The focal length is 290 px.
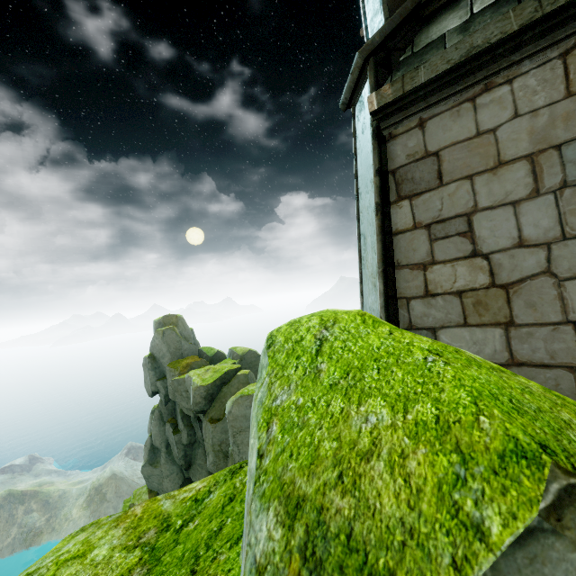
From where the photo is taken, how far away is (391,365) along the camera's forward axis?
1.16 m

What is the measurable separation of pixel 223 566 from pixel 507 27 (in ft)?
13.7

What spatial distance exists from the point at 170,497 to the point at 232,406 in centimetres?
1195

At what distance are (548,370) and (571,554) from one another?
2.43 m

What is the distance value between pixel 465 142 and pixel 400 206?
80cm

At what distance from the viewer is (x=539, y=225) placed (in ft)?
7.95

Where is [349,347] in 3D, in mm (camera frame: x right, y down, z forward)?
(295, 286, 1376)

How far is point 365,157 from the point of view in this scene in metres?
3.60

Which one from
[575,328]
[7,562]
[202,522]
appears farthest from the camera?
[7,562]

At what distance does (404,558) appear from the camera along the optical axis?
2.18 ft

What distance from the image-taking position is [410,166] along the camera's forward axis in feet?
10.2

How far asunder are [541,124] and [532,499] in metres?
3.00

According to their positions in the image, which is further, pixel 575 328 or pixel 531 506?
pixel 575 328

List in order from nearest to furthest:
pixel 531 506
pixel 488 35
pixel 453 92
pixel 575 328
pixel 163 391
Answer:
pixel 531 506 < pixel 575 328 < pixel 488 35 < pixel 453 92 < pixel 163 391

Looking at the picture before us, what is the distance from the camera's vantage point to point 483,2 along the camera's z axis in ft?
9.29

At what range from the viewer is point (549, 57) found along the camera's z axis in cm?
236

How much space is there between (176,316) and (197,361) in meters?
5.00

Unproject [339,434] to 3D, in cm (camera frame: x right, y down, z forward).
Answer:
(18, 50, 98)

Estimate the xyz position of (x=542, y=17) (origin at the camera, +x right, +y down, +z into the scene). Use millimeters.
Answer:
(1969, -2095, 2230)

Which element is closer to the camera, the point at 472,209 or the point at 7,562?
the point at 472,209

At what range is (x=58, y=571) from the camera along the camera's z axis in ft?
5.16

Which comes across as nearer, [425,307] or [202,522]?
[202,522]

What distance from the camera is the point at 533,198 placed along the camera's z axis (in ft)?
8.03
